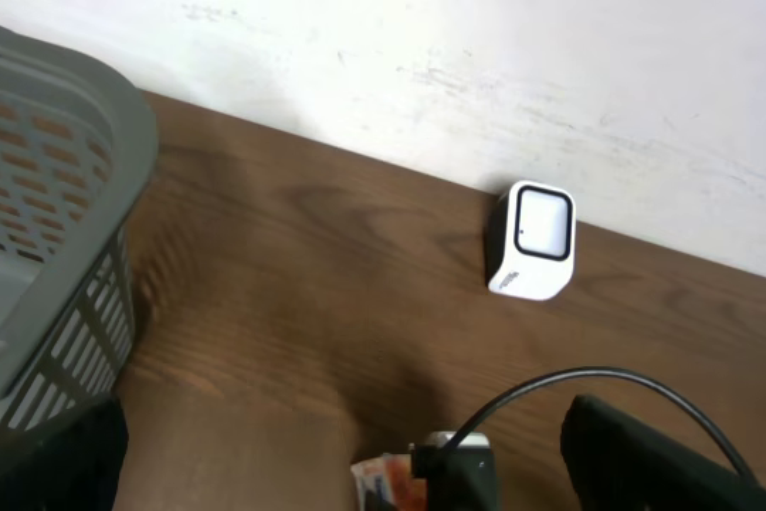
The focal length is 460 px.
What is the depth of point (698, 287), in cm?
64.6
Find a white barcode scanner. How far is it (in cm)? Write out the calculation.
Position in the image: (534, 213)
Edges: (528, 298), (532, 182)
Apparent size = sqrt((532 - 528)**2 + (298 - 182)**2) = 116 px
Actual size ~ 14.0 cm
Distance = focal length * actual size / apparent size = 460 * 14.0 / 116 = 55.5 cm
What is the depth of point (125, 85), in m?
0.28
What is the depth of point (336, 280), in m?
0.53
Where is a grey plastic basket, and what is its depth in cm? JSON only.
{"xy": [20, 139], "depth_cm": 33.4}
